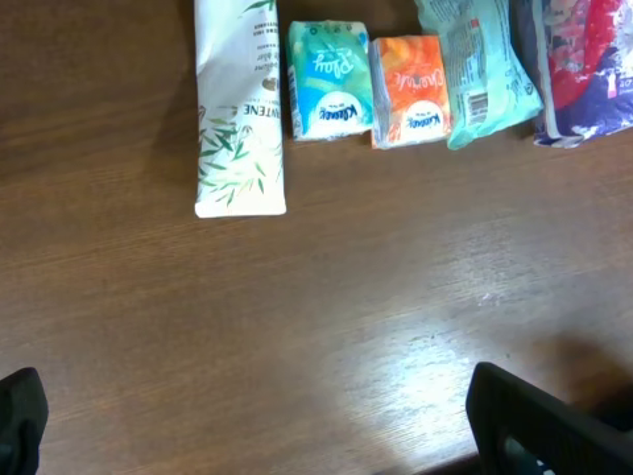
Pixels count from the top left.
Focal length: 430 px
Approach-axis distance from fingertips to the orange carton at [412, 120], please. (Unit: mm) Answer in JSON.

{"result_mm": 234}

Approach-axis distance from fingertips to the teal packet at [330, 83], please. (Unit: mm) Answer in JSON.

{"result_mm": 230}

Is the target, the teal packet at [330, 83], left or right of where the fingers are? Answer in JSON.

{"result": "right"}

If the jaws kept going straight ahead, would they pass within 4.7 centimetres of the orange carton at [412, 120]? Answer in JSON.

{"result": false}

